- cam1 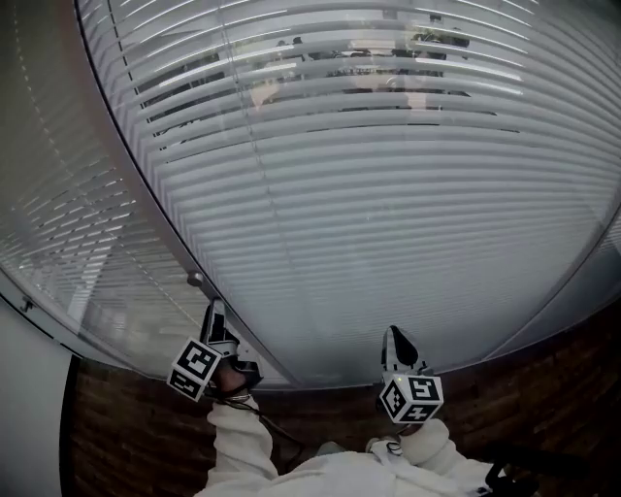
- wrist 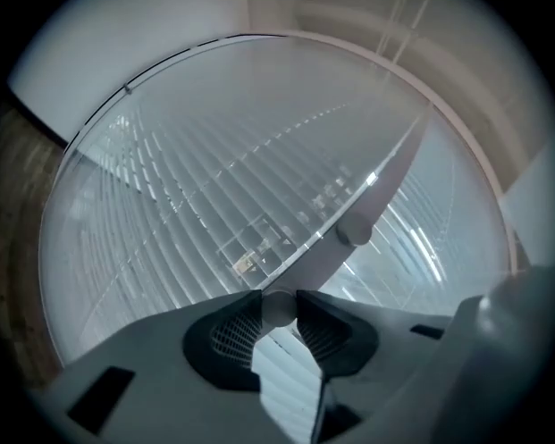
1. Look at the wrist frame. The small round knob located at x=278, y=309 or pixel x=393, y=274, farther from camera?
pixel x=393, y=274
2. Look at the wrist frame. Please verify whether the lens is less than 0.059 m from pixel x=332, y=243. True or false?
false
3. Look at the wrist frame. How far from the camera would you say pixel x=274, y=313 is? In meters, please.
0.094 m
